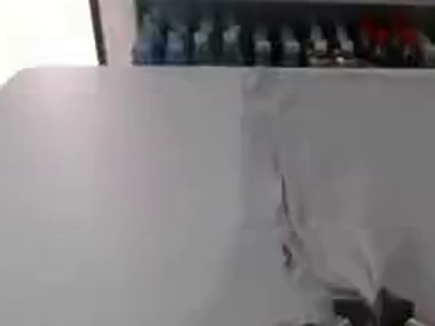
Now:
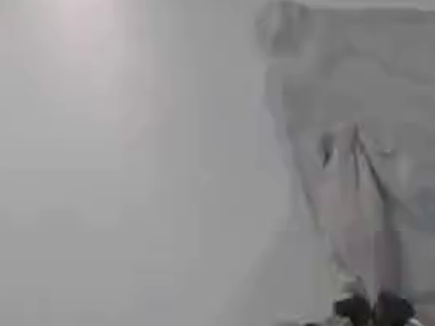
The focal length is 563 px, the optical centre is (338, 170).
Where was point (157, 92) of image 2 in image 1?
[108, 239]
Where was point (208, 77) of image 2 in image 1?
[161, 220]
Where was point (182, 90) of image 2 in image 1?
[134, 236]
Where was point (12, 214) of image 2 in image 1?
out of view
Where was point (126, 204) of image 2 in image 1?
out of view
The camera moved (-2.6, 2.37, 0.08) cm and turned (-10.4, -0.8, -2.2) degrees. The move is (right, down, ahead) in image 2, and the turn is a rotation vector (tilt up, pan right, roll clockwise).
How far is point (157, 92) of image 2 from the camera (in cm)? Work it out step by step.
Match in image 1: (108, 239)
Lens distortion: small
Without the rotation = (108, 239) rotated by (10.4, 0.8, 2.2) degrees = (118, 128)
Disparity in x = 118 - 157 = -39 px
Pixels from centre = 118 - 338 = -220 px
Depth = (focal length * move right - pixels from centre * move ahead) / disparity = (563 * (-2.6) - (-220) * 0.08) / (-39) = (-1463.8 - (-17.6)) / (-39) = -1446.2 / (-39) = 37.1 cm
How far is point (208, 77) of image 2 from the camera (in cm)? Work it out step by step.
Match in image 1: (161, 220)
Lens distortion: small
Without the rotation = (161, 220) rotated by (10.4, 0.8, 2.2) degrees = (170, 111)
Disparity in x = 170 - 208 = -38 px
Pixels from centre = 170 - 338 = -168 px
Depth = (focal length * move right - pixels from centre * move ahead) / disparity = (563 * (-2.6) - (-168) * 0.08) / (-38) = (-1463.8 - (-13.44)) / (-38) = -1450.36 / (-38) = 38.2 cm
